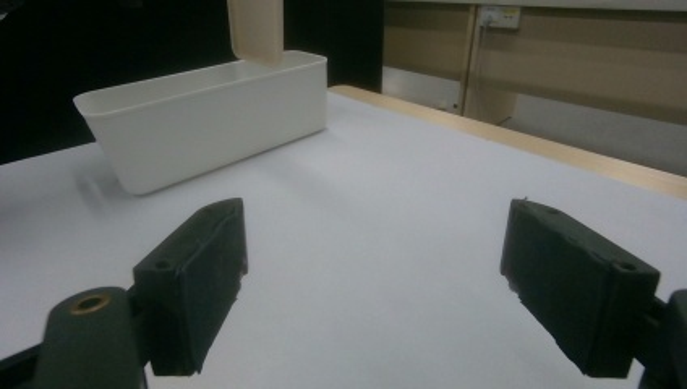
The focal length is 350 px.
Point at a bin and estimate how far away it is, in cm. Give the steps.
Position in the image: (201, 114)
Endpoints: (102, 145), (326, 99)
Size in the image = √((326 - 102)² + (145 - 99)²) = 229 px
Actual size ≈ 25.6 cm
Depth = focal length · actual size / size in the image = 350 · 25.6 / 229 = 39.1 cm
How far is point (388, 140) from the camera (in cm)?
46.2
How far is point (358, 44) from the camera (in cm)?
135.3
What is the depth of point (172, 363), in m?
0.067
